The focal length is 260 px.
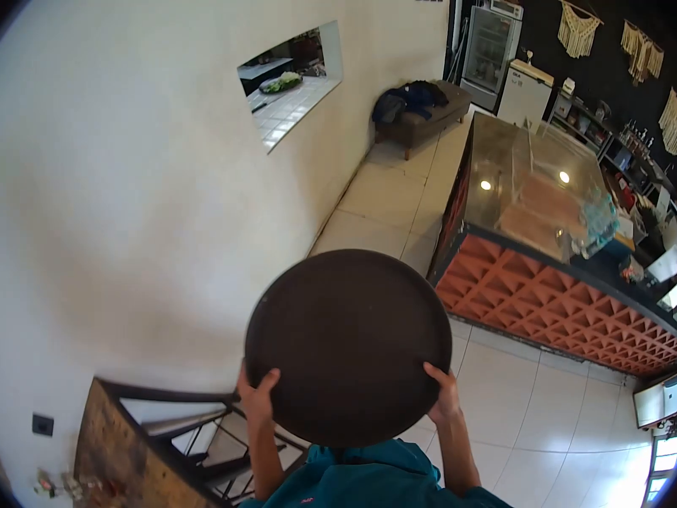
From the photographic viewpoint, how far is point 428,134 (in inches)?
79.82

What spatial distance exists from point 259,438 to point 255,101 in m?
1.522

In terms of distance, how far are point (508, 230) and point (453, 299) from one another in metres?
0.767

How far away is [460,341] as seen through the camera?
140.4 cm

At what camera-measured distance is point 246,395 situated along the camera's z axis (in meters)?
0.361

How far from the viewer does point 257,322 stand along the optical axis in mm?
393

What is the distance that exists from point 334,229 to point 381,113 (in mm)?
1079

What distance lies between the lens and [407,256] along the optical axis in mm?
1731

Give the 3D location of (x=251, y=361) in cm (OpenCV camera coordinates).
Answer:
(-14.1, 17.5, 37.9)

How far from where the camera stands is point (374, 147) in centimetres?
223.0

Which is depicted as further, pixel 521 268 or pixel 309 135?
pixel 309 135

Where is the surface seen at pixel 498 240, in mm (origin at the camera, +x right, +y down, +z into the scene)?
(560, -48, 787)

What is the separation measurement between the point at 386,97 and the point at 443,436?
2280mm

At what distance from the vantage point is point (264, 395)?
0.353 m

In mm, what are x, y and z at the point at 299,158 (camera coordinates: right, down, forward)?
(-199, -490, 1260)

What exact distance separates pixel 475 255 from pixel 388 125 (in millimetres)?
1490

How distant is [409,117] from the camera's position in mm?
1836

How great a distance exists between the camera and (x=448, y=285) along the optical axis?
4.141 ft

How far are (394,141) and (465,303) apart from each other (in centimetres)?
159.1
